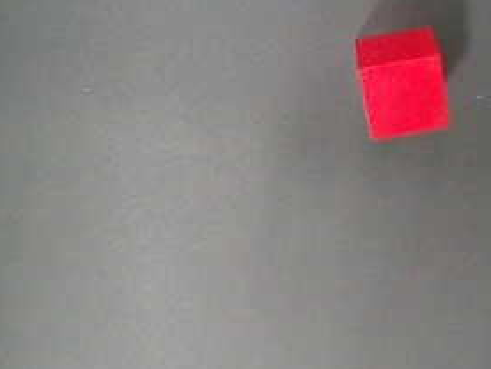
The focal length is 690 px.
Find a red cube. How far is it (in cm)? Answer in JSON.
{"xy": [399, 62], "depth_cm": 28.1}
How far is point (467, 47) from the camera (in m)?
0.322
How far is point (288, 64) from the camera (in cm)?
32.7
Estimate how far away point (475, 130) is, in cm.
34.6
